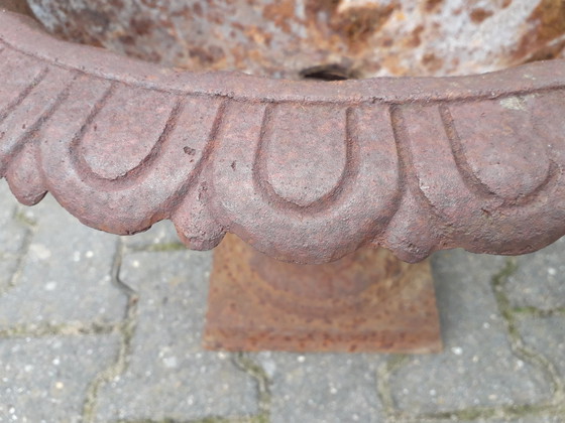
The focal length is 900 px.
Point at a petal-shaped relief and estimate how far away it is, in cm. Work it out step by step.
Location: (320, 221)
Edge pixels: (205, 192), (397, 188)
Apparent span = sqrt((397 - 205)^2 + (192 - 188)^2) = 192 px
Actual span: about 8.0 cm
Depth = focal length * actual span / apparent span = 900 * 8.0 / 192 = 37.5 cm
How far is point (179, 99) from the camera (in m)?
0.389
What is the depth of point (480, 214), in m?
0.377
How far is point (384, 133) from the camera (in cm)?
38.1
